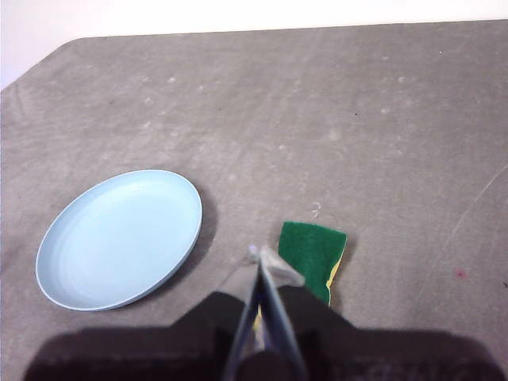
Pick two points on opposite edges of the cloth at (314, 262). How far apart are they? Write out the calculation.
Real size: about 6.2 cm
Edge pixels: (277, 253), (338, 269)
Size in pixels = sqrt((338 - 277)^2 + (269 - 253)^2) = 63 px
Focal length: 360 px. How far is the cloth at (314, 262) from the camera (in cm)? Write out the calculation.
Distance = focal length * real size / size in pixels = 360 * 6.2 / 63 = 35.4 cm
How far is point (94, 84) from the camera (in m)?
0.76
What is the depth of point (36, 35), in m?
0.98
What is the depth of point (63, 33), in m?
0.96
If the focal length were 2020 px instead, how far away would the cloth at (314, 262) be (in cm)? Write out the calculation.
Distance = focal length * real size / size in pixels = 2020 * 6.2 / 63 = 198.8 cm
